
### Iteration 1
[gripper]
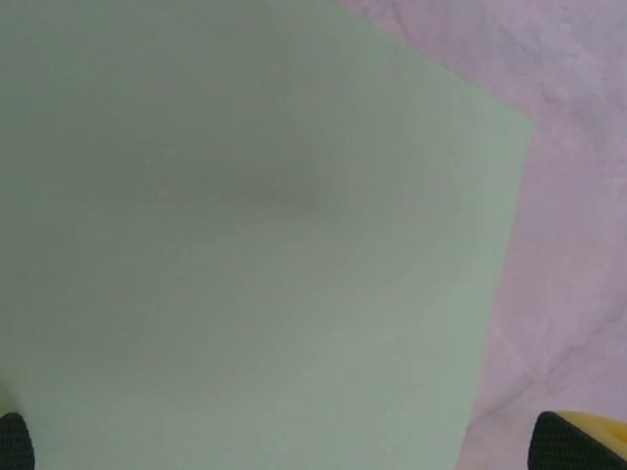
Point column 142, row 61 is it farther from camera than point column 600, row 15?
no
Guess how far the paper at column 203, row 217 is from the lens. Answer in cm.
10.7 cm

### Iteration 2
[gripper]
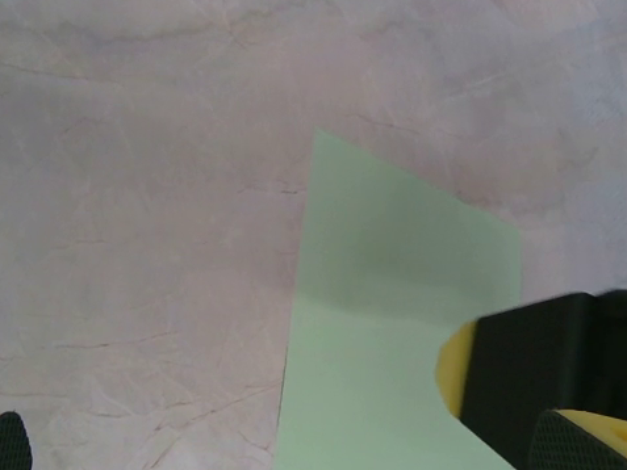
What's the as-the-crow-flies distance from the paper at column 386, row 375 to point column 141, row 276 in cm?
13.9 cm
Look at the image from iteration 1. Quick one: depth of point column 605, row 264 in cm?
20.1 cm
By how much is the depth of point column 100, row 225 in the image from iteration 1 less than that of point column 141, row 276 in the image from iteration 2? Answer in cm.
8.2 cm

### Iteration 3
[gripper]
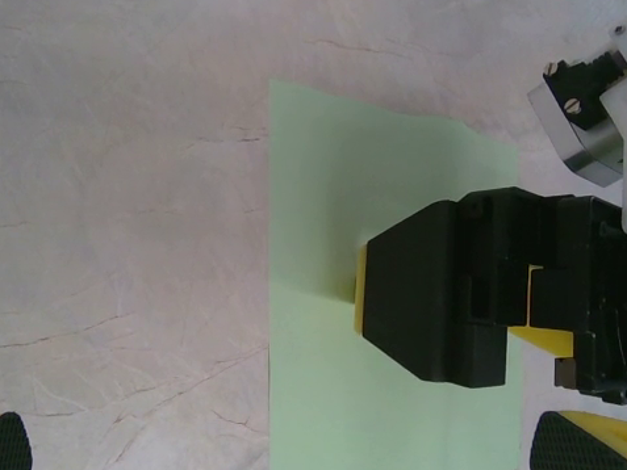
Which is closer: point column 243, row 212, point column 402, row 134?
point column 243, row 212
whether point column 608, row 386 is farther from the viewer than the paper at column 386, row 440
no
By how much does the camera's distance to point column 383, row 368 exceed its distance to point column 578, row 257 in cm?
7.7 cm
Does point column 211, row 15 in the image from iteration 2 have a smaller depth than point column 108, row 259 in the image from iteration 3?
no
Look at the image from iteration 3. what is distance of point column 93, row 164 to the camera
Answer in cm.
15.9 cm
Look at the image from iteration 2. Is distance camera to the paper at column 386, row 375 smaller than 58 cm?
yes
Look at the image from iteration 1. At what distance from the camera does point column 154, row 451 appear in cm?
10.5 cm
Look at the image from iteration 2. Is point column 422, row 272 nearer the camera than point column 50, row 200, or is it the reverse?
point column 50, row 200
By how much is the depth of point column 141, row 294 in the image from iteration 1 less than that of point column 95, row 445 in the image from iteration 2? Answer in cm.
5.9 cm
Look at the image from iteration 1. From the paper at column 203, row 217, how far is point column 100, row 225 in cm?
2.1 cm
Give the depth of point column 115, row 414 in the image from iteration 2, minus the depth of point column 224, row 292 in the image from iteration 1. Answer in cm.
5.4 cm
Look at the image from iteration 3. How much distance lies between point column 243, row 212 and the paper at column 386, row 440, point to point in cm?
12.9 cm
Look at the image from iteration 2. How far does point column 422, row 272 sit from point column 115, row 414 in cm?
18.0 cm
